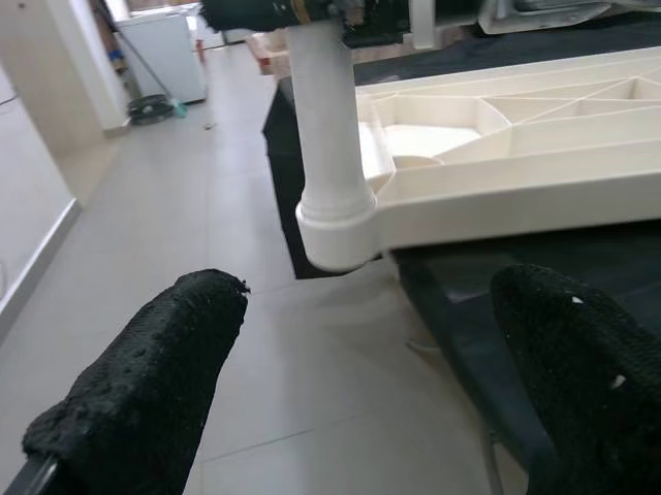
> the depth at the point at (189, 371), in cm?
7.3 centimetres
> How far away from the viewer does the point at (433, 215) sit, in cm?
27.5 centimetres
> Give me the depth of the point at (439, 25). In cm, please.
21.4 centimetres
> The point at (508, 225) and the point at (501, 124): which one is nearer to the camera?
The point at (508, 225)
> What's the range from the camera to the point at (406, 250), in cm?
28.9 centimetres
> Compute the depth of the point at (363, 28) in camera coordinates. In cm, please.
22.3 centimetres
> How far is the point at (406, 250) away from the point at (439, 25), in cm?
13.7 centimetres
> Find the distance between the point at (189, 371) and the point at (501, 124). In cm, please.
37.3 centimetres
